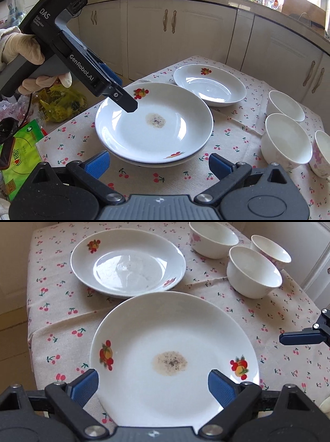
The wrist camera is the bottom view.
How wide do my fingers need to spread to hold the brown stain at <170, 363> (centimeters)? 3.6
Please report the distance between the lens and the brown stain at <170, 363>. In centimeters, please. 21.4
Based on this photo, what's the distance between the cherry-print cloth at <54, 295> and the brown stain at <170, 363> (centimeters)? 18.9
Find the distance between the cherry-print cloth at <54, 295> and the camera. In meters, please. 0.262
